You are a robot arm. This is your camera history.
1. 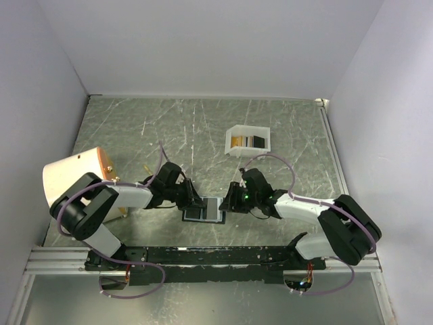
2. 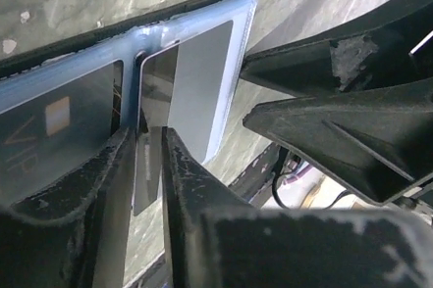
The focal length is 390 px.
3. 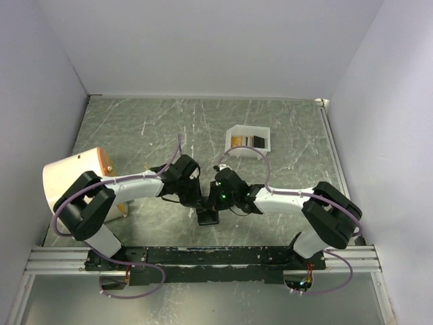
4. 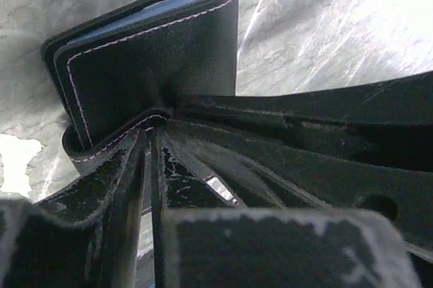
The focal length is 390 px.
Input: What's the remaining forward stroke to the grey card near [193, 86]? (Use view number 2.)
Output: Roughly 27 millimetres ahead of the tips.
